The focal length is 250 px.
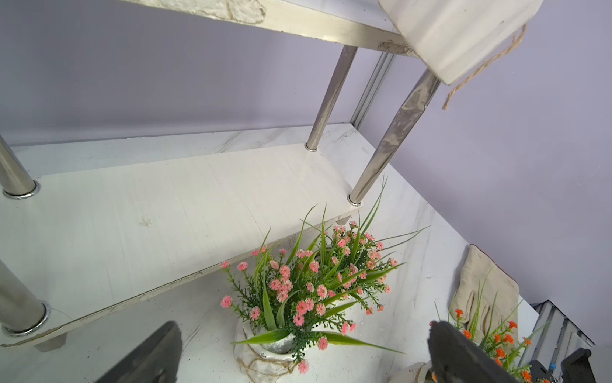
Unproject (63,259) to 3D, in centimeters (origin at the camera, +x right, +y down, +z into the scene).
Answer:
(-26.3, 6.9, 27.3)

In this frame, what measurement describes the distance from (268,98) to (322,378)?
1.924 feet

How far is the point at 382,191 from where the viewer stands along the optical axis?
0.671m

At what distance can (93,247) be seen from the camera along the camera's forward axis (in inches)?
11.42

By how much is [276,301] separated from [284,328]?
3.1 centimetres

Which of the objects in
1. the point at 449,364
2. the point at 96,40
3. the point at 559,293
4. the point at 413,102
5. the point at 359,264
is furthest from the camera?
the point at 559,293

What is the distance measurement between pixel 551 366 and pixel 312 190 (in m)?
0.571

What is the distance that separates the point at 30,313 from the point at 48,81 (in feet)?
1.220

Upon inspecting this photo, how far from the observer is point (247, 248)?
35.5 centimetres

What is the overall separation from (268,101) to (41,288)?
1.807ft

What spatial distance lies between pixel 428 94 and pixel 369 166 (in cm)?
14.1

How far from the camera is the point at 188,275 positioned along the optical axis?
0.305m

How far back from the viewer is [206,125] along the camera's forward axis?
618 millimetres

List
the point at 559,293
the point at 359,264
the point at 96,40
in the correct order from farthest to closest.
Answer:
1. the point at 559,293
2. the point at 96,40
3. the point at 359,264

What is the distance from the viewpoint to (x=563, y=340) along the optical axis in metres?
0.533

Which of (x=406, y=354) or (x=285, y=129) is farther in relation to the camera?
(x=285, y=129)

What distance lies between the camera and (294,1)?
152mm

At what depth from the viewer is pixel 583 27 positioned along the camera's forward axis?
469 millimetres

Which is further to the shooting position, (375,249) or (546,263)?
(546,263)

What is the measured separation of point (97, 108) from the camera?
0.472m

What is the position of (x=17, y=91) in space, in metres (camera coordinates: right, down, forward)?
(-0.454, -0.147, 0.399)

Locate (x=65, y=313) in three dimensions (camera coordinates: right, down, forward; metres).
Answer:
(-0.234, 0.112, 0.243)

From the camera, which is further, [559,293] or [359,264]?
[559,293]
